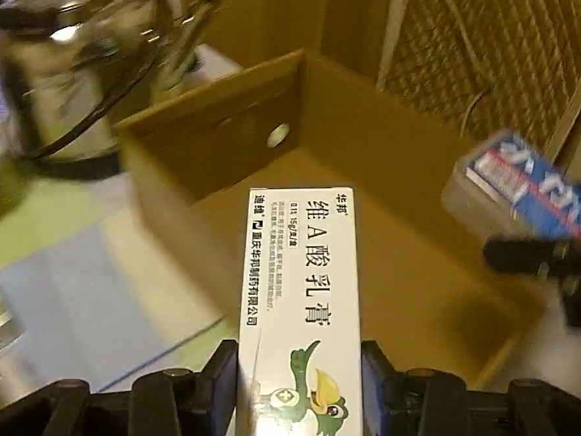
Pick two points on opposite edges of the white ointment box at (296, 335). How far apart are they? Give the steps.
Actual size ~ 3.7 cm
Edges: (239, 337), (361, 334)
Size in the image = sqrt((361 - 239)**2 + (337 - 334)**2) = 122 px
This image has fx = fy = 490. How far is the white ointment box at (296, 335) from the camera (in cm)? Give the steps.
Distance from the camera = focal length * actual size / size in the image = 490 * 3.7 / 122 = 14.9 cm
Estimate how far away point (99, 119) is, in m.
0.447
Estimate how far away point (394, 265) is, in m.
0.461
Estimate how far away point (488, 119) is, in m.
0.843
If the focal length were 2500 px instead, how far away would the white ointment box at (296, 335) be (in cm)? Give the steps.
Distance from the camera = focal length * actual size / size in the image = 2500 * 3.7 / 122 = 75.8 cm
